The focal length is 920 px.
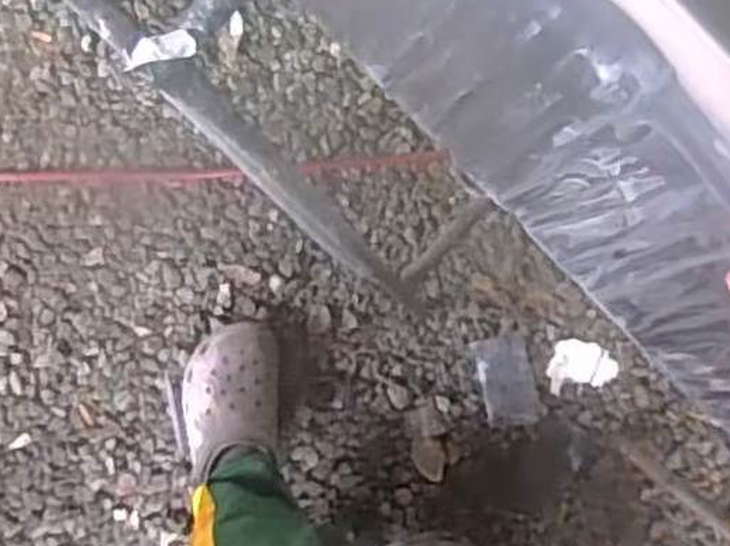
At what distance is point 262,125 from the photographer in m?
1.26

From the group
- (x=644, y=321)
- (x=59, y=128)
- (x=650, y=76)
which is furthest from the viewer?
(x=59, y=128)

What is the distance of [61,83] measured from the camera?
4.084ft

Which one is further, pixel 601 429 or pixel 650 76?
pixel 601 429

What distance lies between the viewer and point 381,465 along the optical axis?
1267 millimetres

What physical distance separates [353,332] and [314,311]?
2.30 inches

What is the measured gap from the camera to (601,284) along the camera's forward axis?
1.890 feet

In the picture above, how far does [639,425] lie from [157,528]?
64.7 centimetres

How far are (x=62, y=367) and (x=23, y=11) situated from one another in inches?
19.50

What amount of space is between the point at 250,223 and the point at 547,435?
492mm

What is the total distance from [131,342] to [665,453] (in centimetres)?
72.4

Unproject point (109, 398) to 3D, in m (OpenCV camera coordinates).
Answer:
(-0.336, 0.159, 1.240)

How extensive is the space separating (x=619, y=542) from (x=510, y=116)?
945 millimetres

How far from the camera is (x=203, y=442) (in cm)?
120.4

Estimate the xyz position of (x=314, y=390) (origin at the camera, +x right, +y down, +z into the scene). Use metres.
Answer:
(-0.068, 0.150, 1.274)

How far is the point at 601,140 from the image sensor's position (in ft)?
1.55

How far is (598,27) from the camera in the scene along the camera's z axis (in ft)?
1.37

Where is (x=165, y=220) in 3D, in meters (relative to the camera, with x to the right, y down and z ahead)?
(-0.273, -0.076, 1.255)

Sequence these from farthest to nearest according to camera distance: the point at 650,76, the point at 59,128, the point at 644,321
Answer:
the point at 59,128, the point at 644,321, the point at 650,76

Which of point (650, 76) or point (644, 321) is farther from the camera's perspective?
point (644, 321)

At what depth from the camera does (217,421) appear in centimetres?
119.7

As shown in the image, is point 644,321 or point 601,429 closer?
point 644,321

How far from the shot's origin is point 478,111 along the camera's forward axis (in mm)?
526
